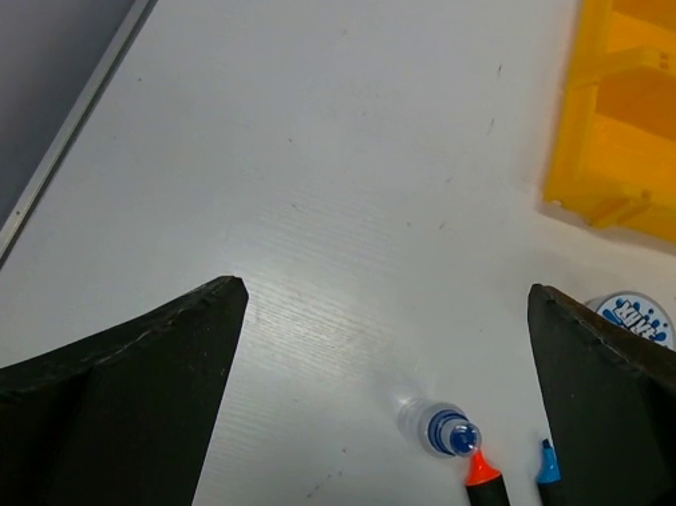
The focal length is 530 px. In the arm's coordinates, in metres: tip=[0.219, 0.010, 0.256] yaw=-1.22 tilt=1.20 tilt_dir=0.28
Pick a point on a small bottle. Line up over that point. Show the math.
Small bottle: at (445, 430)
Spot straight below the gripper: (341, 359)
Error right in the picture ≈ 0.050 m
Error up in the picture ≈ -0.044 m
Picture right, in the arm's axes = (cos(yaw), sin(yaw)) = (cos(-1.22), sin(-1.22)) = (0.344, -0.939)
Picture up, in the arm's axes = (-sin(yaw), cos(yaw)) = (0.939, 0.344)
Move = error right · picture right + error up · picture up = 0.050 · (0.344, -0.939) + (-0.044) · (0.939, 0.344) = (-0.024, -0.062) m
Goal = tip + move = (0.219, 0.010) + (-0.024, -0.062) = (0.195, -0.052) m
Length of the move = √((-0.024)² + (-0.062)²) = 0.066 m
Lined up already (within 0.02 m)? 0.066 ≥ 0.02, so no
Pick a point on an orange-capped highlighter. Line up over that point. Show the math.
Orange-capped highlighter: at (482, 470)
Spot straight below the gripper: (341, 359)
Error right in the picture ≈ 0.101 m
Error up in the picture ≈ -0.075 m
Picture right, in the arm's axes = (cos(yaw), sin(yaw)) = (cos(-1.22), sin(-1.22)) = (0.344, -0.939)
Picture up, in the arm's axes = (-sin(yaw), cos(yaw)) = (0.939, 0.344)
Move = error right · picture right + error up · picture up = 0.101 · (0.344, -0.939) + (-0.075) · (0.939, 0.344) = (-0.036, -0.121) m
Goal = tip + move = (0.219, 0.010) + (-0.036, -0.121) = (0.183, -0.111) m
Length of the move = √((-0.036)² + (-0.121)²) = 0.126 m
Lined up already (within 0.02 m)? 0.126 ≥ 0.02, so no
